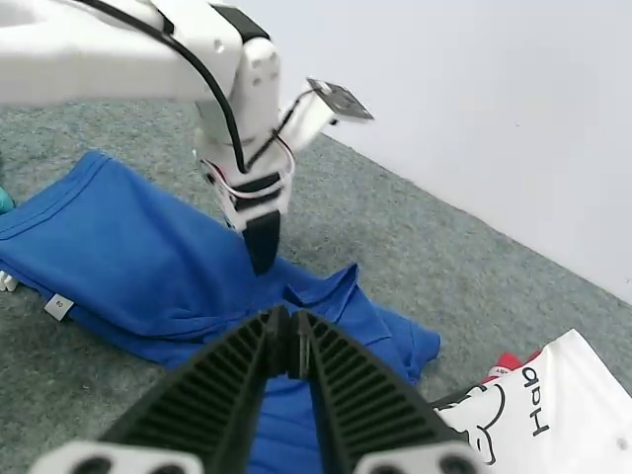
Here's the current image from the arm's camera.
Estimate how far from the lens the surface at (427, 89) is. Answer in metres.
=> Roughly 0.542 m.
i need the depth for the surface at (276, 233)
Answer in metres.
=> Roughly 0.314 m.
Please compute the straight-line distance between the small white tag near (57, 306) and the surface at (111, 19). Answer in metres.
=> Roughly 0.207 m.
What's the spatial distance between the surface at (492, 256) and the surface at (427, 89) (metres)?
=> Roughly 0.220 m.
